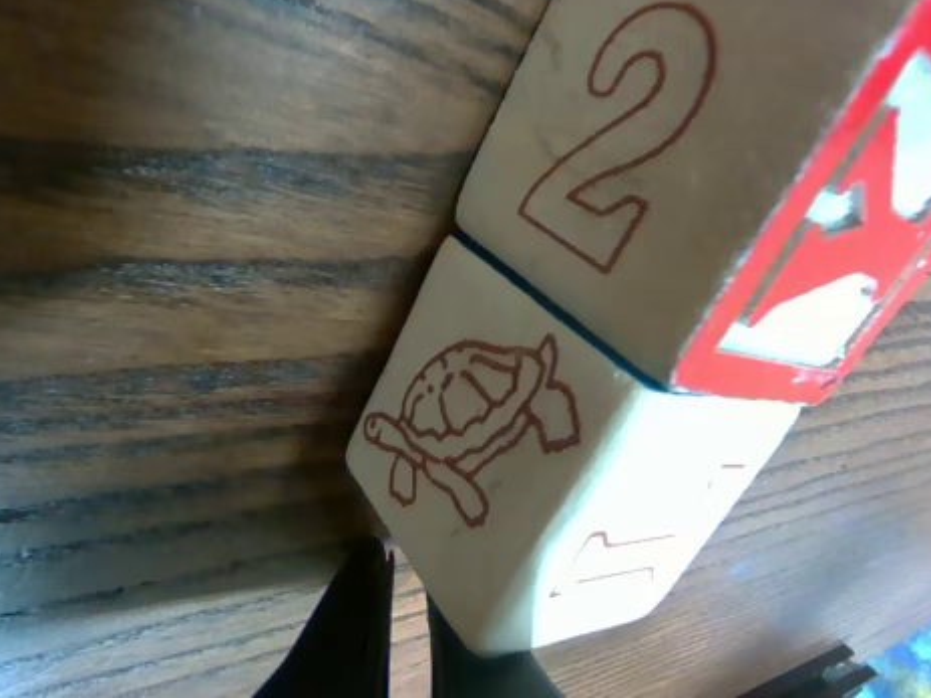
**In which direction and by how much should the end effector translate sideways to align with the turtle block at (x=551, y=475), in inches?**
right by 0.5

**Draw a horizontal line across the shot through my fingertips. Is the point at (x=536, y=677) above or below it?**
below

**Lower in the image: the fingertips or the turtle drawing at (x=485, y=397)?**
the fingertips

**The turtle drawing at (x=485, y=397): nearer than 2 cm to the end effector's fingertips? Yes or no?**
no

